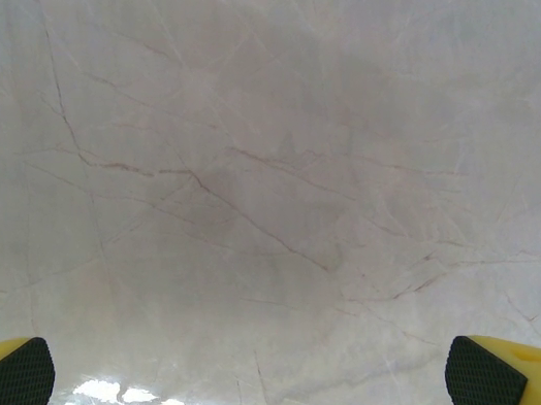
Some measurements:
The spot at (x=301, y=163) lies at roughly 0.143 m from the camera.
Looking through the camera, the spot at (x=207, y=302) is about 0.137 m away.
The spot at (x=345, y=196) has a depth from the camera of 0.146 m.
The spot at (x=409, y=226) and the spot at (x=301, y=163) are 0.046 m apart.
